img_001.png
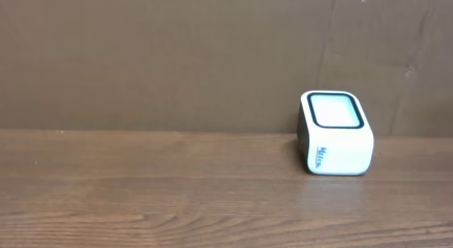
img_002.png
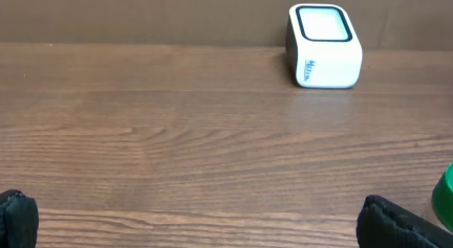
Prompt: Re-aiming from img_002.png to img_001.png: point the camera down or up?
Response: Up

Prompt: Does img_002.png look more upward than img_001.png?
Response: No

